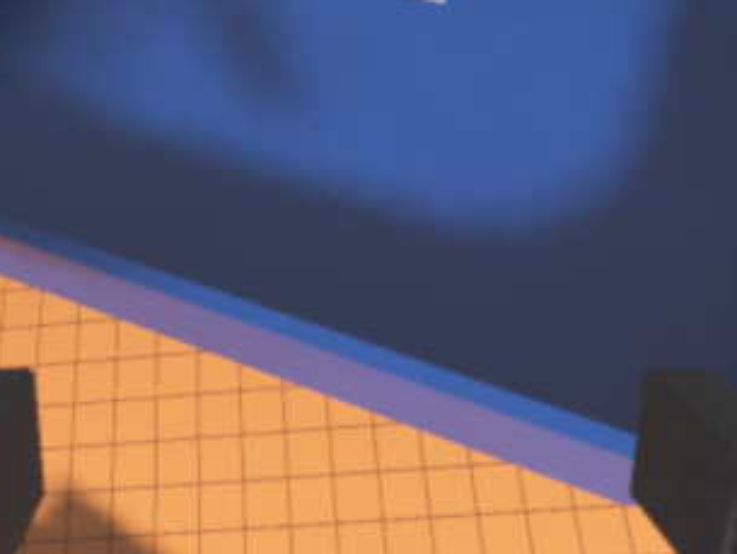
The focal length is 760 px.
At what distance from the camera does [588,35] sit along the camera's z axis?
0.232m

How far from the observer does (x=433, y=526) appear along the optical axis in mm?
190

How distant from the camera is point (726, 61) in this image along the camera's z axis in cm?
22.8

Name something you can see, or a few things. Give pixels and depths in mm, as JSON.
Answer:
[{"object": "bin", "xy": [523, 153], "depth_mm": 219}]

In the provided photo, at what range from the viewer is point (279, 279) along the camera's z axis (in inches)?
8.15

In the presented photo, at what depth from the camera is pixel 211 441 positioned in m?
0.196

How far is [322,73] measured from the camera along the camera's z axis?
228 millimetres
